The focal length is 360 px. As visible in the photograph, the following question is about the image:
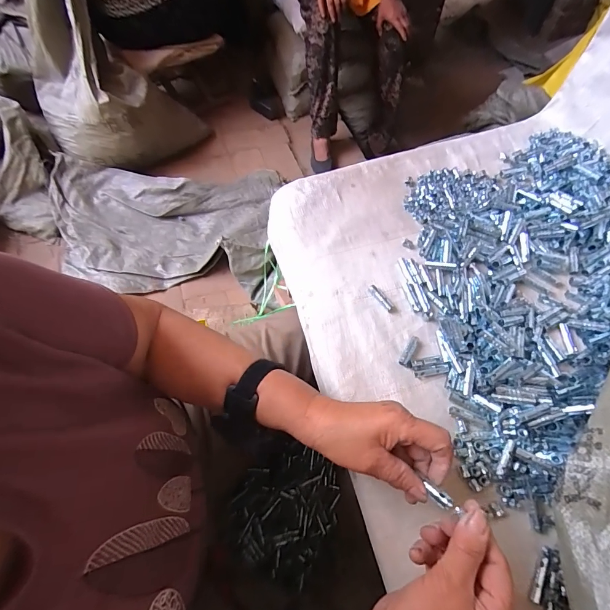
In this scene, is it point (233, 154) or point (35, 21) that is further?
point (233, 154)

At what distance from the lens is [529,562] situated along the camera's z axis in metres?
0.361

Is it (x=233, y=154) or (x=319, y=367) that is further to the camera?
(x=233, y=154)

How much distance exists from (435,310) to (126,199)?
975mm

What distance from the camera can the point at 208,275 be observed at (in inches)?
41.32

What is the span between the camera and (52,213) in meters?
1.012

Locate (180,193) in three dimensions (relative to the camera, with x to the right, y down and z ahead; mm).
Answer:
(-372, -333, 1088)

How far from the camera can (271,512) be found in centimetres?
63.1

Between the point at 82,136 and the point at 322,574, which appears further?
the point at 82,136

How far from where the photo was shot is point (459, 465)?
400 mm

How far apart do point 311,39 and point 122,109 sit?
559 millimetres

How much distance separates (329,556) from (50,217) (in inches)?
42.69

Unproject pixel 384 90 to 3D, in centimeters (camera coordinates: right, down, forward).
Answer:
(27.2, -73.8, 125.4)

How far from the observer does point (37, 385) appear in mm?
239

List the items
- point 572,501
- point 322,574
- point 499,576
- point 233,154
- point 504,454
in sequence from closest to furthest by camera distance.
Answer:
point 499,576
point 572,501
point 504,454
point 322,574
point 233,154

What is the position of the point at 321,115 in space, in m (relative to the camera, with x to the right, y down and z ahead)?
(0.055, -0.620, 1.191)

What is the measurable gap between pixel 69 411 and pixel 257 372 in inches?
6.48

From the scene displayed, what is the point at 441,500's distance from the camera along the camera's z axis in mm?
311

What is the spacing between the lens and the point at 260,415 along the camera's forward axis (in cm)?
36.1

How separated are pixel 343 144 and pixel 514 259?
36.08 inches

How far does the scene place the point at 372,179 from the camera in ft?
1.903

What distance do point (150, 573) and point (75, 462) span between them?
0.118 metres

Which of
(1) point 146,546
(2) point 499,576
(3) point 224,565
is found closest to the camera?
(2) point 499,576
